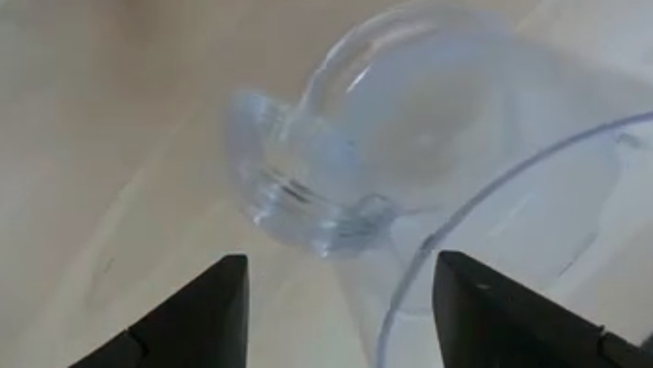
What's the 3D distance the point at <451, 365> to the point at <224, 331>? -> My estimate is 1.4 in.
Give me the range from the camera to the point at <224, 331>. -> About 3.6 in.
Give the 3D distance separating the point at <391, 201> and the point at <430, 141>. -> 0.9 in
